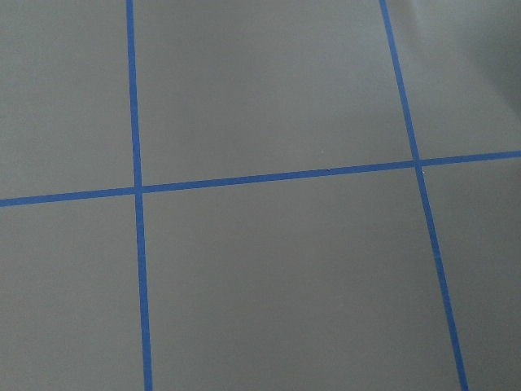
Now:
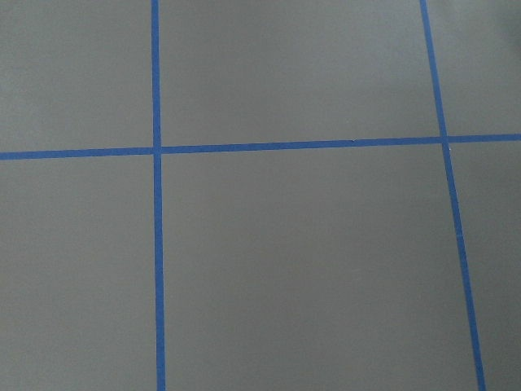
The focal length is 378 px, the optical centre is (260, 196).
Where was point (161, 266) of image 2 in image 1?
[146, 304]
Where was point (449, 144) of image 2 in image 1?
[422, 167]
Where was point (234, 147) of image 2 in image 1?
[213, 183]
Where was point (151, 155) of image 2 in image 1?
[133, 195]
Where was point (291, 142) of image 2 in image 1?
[268, 174]
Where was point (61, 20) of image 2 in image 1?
[40, 68]
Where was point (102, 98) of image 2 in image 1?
[83, 141]
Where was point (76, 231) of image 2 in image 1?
[61, 274]
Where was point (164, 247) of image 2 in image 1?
[148, 285]
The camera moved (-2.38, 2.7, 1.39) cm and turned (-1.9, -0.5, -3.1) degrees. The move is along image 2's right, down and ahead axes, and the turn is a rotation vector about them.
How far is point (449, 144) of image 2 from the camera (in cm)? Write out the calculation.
In image 1: (422, 167)
Lens distortion: small
With the camera's turn undone = (422, 167) rotated by (1.9, 0.5, 3.1) degrees = (428, 163)
Disparity in x = 428 - 449 = -21 px
Pixels from centre = 428 - 260 = 168 px
Depth = (focal length · move right - pixels from centre · move ahead) / disparity = (378 · (-2.38) - 168 · 1.39) / (-21) = (-899.64 - 233.52) / (-21) = -1133.16 / (-21) = 54.0 cm
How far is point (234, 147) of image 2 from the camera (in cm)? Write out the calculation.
In image 1: (213, 183)
Lens distortion: small
With the camera's turn undone = (213, 183) rotated by (1.9, 0.5, 3.1) degrees = (217, 168)
Disparity in y = 168 - 147 = 21 px
Pixels from centre = 168 - 196 = -28 px
Depth = (focal length · move down - pixels from centre · move ahead) / disparity = (378 · 2.7 - (-28) · 1.39) / 21 = (1020.6 - (-38.92)) / 21 = 1059.52 / 21 = 50.5 cm
